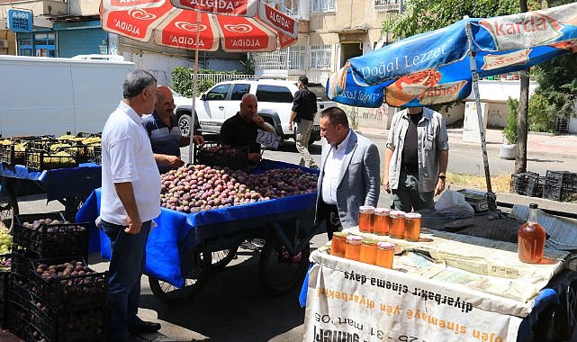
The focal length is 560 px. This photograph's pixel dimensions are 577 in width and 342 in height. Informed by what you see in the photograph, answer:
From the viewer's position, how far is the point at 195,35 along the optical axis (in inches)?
313

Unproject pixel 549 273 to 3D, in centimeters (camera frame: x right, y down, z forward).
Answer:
(160, 63, 343)

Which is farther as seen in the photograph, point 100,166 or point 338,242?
point 100,166

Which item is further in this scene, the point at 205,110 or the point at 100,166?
the point at 205,110

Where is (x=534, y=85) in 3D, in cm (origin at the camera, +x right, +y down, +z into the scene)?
(1074, -372, 2442)

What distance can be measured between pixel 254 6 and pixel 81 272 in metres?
3.40

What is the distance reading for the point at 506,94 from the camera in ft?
81.6

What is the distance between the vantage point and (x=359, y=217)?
4.53m

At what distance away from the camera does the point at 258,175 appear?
5.93m

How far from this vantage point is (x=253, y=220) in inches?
200

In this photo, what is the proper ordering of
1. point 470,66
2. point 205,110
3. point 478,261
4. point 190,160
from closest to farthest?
point 478,261 → point 470,66 → point 190,160 → point 205,110

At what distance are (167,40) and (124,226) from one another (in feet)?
13.9

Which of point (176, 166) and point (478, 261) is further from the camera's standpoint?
point (176, 166)

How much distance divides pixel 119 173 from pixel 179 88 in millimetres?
25683

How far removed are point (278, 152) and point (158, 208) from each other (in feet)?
40.1

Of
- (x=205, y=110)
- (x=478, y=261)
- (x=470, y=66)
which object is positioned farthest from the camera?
(x=205, y=110)

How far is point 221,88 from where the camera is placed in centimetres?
1852

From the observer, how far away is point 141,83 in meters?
4.15

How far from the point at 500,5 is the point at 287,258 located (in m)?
19.8

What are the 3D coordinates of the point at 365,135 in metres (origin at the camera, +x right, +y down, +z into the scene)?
(3.01, -1.38, 21.72)

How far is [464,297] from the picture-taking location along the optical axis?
3.17 metres

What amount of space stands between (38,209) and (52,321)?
18.3 ft

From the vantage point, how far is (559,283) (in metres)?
3.54
